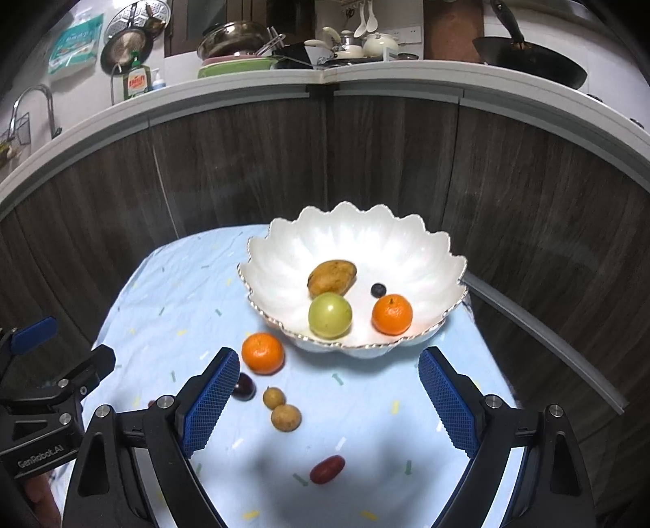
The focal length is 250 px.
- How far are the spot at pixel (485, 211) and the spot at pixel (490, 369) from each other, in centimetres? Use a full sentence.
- The spot at pixel (490, 369) lies at a distance from the spot at pixel (485, 211) of about 27.1 cm.
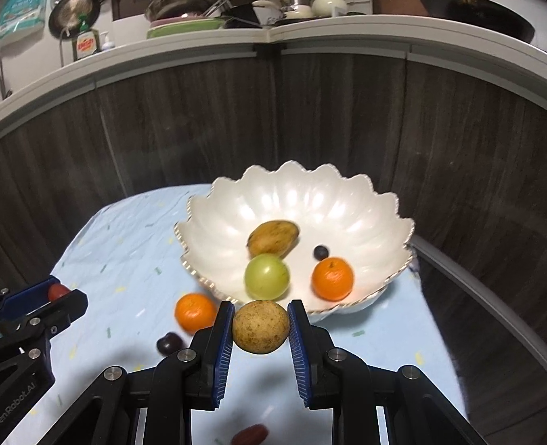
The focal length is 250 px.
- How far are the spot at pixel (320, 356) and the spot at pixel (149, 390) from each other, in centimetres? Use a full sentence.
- The spot at pixel (149, 390) lies at a distance from the spot at pixel (320, 356) of about 5.7 cm.
